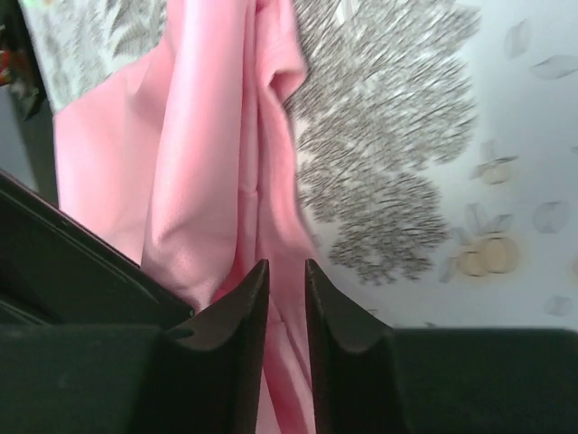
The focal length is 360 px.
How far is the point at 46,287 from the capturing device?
9.3cm

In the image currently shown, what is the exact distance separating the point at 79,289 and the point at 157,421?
7.4 centimetres

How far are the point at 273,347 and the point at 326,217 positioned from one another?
0.211ft

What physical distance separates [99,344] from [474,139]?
0.352 feet

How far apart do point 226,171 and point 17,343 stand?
9.3cm

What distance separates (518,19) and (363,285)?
0.10 m

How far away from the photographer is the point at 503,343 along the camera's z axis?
33 millimetres

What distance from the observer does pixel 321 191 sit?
5.67 inches

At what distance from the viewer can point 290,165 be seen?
15.0cm

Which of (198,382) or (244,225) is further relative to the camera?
(244,225)

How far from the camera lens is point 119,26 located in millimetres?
220

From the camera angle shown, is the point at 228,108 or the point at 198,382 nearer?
the point at 198,382

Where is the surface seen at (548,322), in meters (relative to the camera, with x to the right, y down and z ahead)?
(0.075, 0.029, 0.101)

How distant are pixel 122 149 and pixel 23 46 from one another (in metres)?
0.26

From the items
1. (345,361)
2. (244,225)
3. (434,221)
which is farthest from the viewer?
(244,225)

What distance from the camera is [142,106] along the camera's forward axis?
16.6 centimetres

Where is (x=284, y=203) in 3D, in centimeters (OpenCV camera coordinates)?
(-0.2, -0.7, 15.2)

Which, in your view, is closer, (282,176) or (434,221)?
(434,221)

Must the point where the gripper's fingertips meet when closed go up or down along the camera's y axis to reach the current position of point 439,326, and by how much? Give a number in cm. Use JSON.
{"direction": "down", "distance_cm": 1.8}

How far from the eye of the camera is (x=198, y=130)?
0.11 metres

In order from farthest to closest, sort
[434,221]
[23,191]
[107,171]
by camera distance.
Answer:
[107,171], [434,221], [23,191]

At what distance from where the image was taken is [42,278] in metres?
0.09

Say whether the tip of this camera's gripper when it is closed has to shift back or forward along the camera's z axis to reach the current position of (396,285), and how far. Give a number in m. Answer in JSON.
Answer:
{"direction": "back", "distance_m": 0.019}

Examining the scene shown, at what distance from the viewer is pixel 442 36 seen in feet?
0.34

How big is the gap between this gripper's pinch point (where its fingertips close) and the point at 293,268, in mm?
9

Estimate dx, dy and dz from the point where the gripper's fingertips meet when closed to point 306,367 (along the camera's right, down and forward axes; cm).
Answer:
(0.9, 4.6, 0.9)

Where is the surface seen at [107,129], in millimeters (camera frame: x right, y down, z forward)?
(-101, -51, 195)
